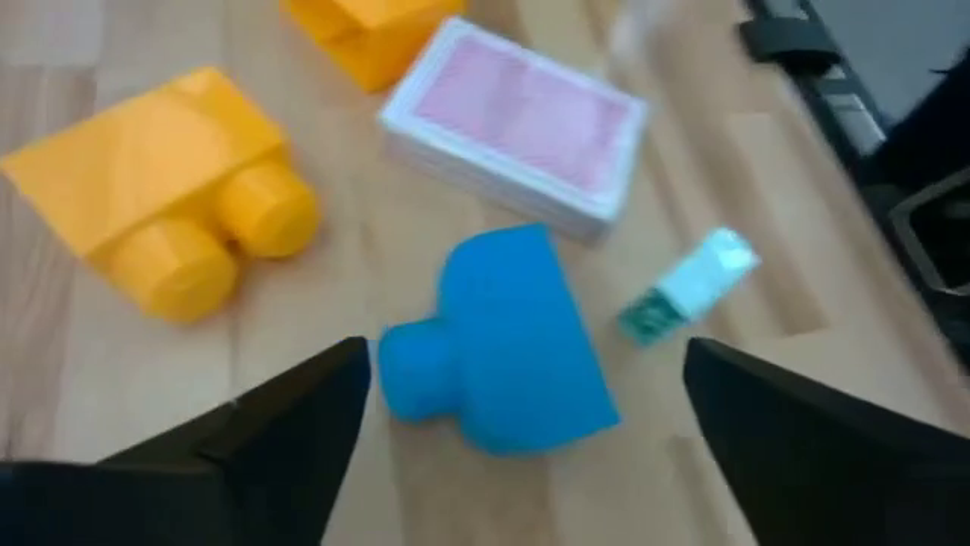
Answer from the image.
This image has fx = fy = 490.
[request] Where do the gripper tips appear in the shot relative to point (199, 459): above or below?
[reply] Above
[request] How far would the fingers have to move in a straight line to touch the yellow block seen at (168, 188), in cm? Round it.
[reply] 11 cm
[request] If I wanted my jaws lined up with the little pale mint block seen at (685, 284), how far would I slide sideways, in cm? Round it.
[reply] 5 cm right
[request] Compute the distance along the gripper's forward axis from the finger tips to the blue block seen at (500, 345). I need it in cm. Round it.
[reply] 2 cm
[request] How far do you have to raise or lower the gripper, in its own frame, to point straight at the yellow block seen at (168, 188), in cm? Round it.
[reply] 3 cm up
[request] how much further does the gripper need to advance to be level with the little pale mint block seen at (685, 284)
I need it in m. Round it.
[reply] 0.05 m
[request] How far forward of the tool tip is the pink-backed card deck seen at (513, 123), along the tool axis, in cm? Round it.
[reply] 10 cm
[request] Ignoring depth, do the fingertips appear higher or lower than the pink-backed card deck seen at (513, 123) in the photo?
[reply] Lower
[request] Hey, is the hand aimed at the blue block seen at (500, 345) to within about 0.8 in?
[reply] Yes
